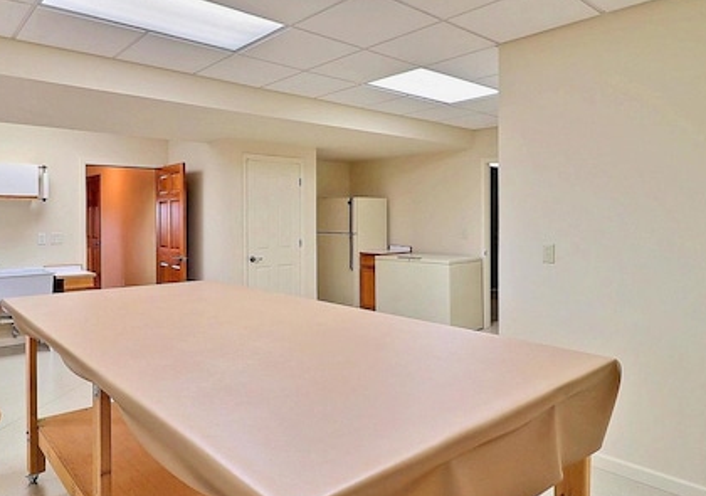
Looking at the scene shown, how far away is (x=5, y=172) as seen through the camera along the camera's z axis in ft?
15.2

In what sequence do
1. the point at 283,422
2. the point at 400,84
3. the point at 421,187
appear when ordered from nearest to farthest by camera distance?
the point at 283,422 → the point at 400,84 → the point at 421,187

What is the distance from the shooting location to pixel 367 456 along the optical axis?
873 millimetres

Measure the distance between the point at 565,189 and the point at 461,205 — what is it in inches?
134

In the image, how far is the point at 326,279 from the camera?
7.13 metres

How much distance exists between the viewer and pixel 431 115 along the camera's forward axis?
5.15 meters

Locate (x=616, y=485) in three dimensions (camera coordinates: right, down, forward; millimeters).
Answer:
(1308, 1197, 2675)

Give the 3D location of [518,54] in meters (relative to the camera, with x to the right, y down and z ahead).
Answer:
(0.96, -1.15, 3.07)

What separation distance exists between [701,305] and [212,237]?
4.39 meters

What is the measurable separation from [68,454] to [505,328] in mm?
2443

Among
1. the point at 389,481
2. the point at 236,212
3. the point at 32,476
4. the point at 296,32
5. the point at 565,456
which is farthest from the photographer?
the point at 236,212

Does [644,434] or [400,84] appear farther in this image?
[400,84]

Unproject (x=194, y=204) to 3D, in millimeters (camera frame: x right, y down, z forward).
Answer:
(-1927, -525, 5800)

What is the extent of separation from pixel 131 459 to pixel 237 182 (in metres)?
3.59

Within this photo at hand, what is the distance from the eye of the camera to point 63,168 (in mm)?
5241

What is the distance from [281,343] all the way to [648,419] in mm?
2081

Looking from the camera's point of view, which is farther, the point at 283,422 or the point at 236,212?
the point at 236,212

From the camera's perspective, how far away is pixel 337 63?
3.35m

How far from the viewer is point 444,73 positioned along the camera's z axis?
3659 mm

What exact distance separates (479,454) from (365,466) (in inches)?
13.7

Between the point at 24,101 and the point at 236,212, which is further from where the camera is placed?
the point at 236,212

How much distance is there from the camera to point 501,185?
10.5ft

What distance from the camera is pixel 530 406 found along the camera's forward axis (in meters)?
1.18
